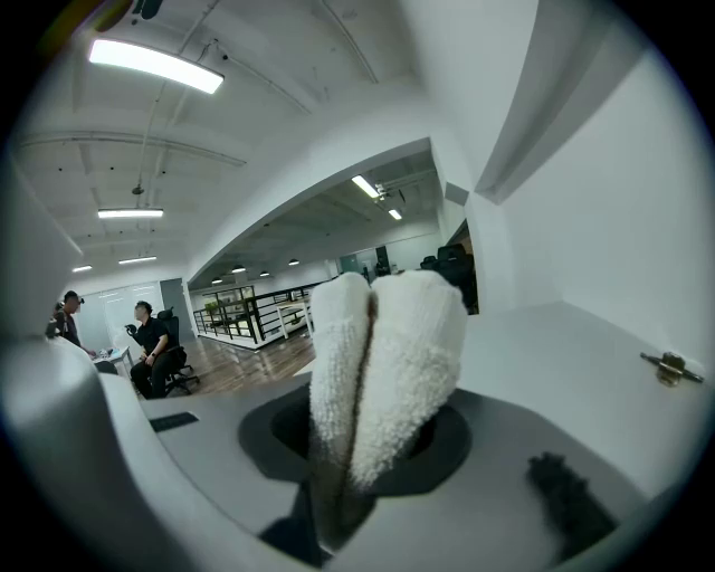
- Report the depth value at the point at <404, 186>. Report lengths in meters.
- approximately 3.426 meters
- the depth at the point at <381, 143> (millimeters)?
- approximately 1348 millimeters
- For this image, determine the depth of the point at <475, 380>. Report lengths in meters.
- approximately 0.281 meters
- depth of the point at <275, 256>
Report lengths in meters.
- approximately 5.073 meters
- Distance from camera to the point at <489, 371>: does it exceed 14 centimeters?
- yes
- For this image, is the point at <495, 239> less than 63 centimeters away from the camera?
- no
